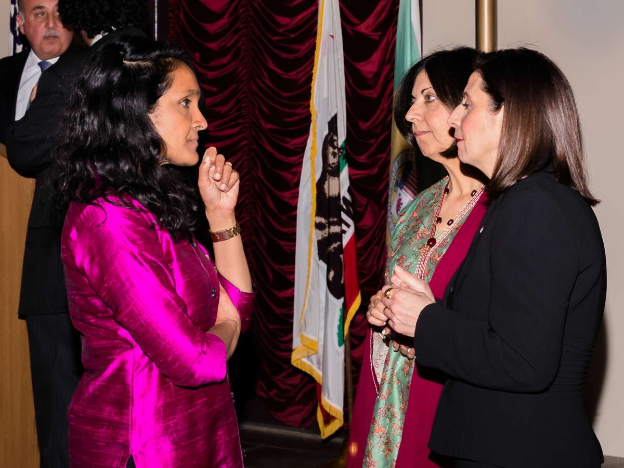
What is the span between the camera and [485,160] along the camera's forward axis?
1.41 metres

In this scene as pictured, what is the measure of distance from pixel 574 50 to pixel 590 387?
1887 millimetres

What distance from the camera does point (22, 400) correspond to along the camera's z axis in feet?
8.10

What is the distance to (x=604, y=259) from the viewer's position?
52.0 inches

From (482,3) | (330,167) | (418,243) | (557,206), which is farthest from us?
(330,167)

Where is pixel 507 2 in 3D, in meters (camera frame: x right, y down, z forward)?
(1.12, -1.33, 3.59)

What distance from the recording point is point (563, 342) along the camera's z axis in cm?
127

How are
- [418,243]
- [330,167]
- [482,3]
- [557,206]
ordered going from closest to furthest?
1. [557,206]
2. [418,243]
3. [482,3]
4. [330,167]

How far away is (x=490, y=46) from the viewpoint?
2.87 meters

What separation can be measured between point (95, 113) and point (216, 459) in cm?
86

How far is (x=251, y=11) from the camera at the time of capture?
402cm

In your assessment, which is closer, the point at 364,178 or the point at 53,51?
the point at 53,51

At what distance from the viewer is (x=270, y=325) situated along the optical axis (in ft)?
13.4

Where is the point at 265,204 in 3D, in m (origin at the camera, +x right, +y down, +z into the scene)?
(-0.30, -0.19, 4.07)

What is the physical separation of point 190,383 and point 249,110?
2.98 meters

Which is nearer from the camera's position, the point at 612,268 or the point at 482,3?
the point at 482,3

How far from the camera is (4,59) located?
3530 mm

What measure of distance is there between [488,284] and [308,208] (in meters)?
2.30

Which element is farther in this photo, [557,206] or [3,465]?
[3,465]

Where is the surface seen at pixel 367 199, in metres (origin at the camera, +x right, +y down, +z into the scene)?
(0.34, -0.21, 3.82)

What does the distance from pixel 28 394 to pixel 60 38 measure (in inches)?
65.6

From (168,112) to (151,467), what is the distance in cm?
82

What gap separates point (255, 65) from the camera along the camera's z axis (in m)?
4.06
